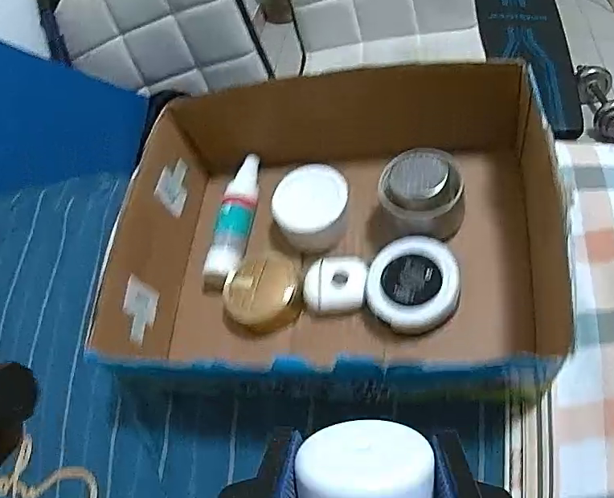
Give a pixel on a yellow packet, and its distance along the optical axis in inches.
The camera can't see the yellow packet from here.

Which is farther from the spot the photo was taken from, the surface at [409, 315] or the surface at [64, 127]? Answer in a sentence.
The more distant is the surface at [64, 127].

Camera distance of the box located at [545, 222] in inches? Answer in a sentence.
It's about 12.8 inches away.

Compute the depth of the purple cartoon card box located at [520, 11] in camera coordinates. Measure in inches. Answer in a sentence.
I can't answer that: there isn't a purple cartoon card box in the photo.

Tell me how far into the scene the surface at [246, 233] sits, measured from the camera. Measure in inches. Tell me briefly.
Somewhere near 17.8 inches.

